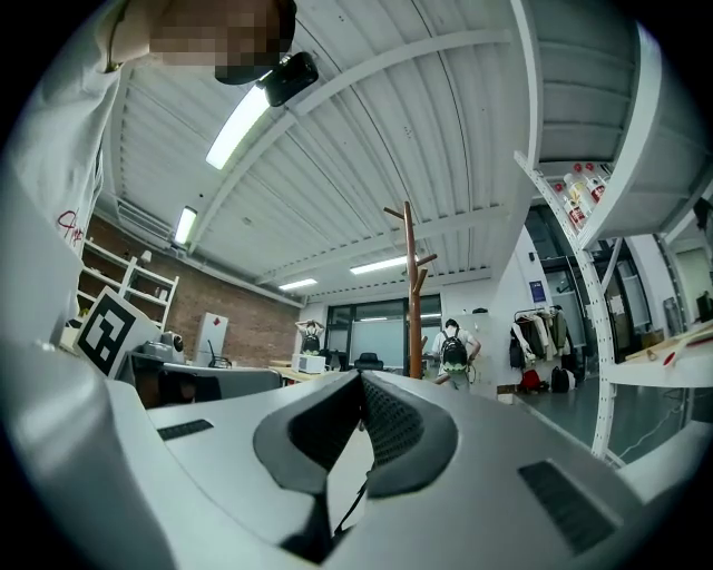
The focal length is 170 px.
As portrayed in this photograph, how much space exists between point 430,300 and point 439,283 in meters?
0.56

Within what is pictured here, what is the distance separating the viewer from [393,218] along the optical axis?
224.7 centimetres

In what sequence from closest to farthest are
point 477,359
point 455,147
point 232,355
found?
point 455,147 → point 477,359 → point 232,355

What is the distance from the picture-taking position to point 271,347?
14.633 ft

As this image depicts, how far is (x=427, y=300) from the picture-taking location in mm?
4038

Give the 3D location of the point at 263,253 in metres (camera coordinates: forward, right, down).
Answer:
(3.252, -2.016, -0.699)

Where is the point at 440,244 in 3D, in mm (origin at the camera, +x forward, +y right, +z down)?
(2680, 1407, -720)

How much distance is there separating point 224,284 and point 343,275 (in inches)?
125.47

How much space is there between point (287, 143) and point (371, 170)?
93.1 centimetres

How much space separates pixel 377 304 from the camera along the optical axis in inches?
188.11

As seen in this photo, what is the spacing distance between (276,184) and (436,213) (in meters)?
2.11

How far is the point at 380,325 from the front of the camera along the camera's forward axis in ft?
14.78

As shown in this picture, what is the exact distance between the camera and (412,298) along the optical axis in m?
0.49

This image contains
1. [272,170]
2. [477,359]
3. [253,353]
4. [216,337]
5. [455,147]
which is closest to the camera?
[455,147]

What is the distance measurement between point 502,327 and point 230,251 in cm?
587.4

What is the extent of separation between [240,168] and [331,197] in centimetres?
111.3

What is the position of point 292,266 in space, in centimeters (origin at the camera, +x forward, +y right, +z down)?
(355.8, -146.4, -43.3)

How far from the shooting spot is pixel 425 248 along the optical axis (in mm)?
2834

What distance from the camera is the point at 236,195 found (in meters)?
1.90

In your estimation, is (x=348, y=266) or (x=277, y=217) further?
(x=348, y=266)

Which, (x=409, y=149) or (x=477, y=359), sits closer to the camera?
(x=409, y=149)

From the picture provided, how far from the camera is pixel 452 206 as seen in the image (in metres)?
1.93

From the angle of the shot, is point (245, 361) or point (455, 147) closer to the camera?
point (455, 147)
